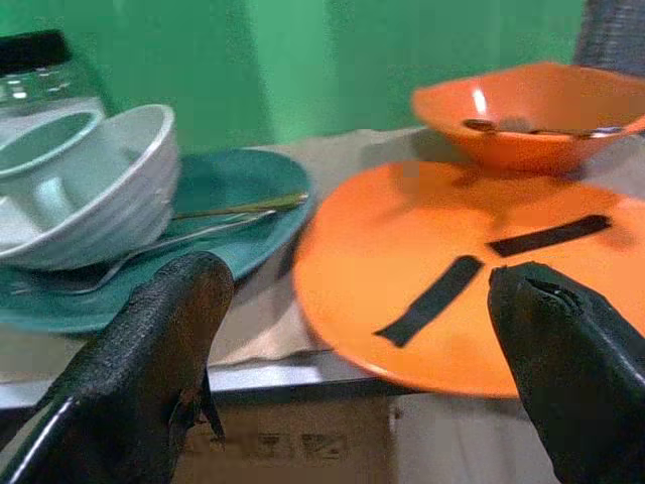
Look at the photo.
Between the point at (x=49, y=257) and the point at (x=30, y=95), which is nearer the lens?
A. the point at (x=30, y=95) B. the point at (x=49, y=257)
B. the point at (x=49, y=257)
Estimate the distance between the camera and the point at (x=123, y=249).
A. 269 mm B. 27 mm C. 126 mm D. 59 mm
A. 269 mm
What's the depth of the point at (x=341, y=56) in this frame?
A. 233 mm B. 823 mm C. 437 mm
C. 437 mm
